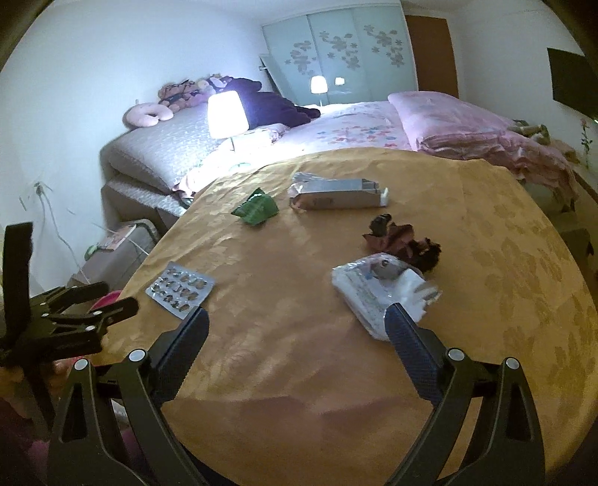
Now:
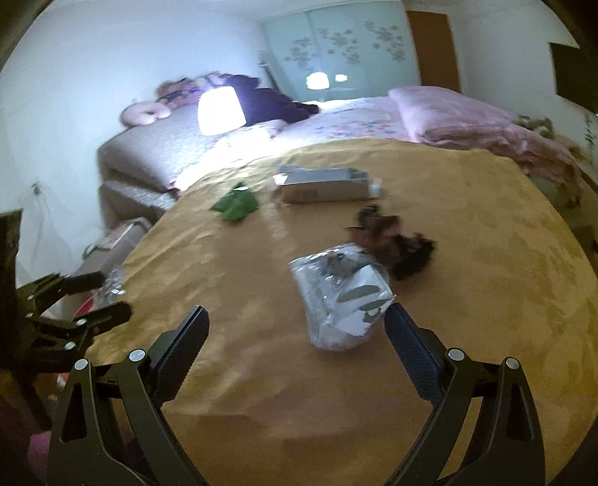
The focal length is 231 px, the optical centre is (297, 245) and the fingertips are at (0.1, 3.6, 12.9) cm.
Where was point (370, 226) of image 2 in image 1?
[387, 233]
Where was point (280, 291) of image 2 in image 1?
[310, 289]
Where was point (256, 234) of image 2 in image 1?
[280, 238]
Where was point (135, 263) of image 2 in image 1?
[156, 264]
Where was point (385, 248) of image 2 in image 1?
[401, 251]
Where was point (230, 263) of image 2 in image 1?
[258, 264]
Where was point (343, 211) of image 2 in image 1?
[356, 218]
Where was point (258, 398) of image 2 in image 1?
[296, 380]
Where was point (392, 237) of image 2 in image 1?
[407, 243]
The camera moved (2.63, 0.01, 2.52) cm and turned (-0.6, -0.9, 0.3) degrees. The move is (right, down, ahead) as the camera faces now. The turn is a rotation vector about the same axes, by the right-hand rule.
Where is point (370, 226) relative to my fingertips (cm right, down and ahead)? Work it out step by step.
Match in image 1: (387, 233)
Lens distortion: too large to triangulate
Estimated depth ≈ 15.7 cm
Right of the camera ≈ 5.2 cm
Down from the camera ≈ -1.4 cm
Offset = (right, down, depth) - fingertips = (5.2, -1.4, 15.7) - (0.1, 3.6, 12.9) = (5.1, -5.0, 2.8) cm
Between the fingers? no
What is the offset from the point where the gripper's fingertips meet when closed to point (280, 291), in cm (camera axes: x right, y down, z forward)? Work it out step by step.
Match in image 1: (310, 289)
Lens distortion: small
With the camera's turn undone = (310, 289) rotated by (0.6, 0.9, -0.3) degrees = (314, 286)
Disparity in x = 314 - 280 = 34 px
Pixels from centre = 314 - 297 = 17 px
Depth = (focal length × move right - pixels from centre × move ahead) / disparity = (231 × 2.63 - 17 × 2.52) / 34 = (607.53 - 42.84) / 34 = 564.69 / 34 = 16.6 cm
Right of the camera = (x - centre x) × depth / focal length = (280 - 297) × 16.6 / 231 = -1.2 cm
Down from the camera = (y - centre y) × depth / focal length = (291 - 245) × 16.6 / 231 = 3.3 cm
Offset = (right, down, depth) - fingertips = (-1.2, 3.3, 16.6) - (0.1, 3.6, 12.9) = (-1.3, -0.3, 3.7) cm
Between the fingers? no
